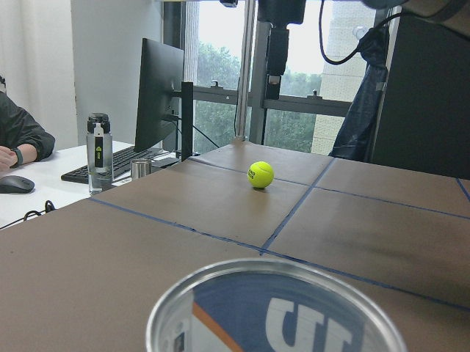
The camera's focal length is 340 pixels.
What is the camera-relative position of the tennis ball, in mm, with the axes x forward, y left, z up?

(852, -62, 15)

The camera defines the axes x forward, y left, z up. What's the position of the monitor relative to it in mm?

(1071, 228, 374)

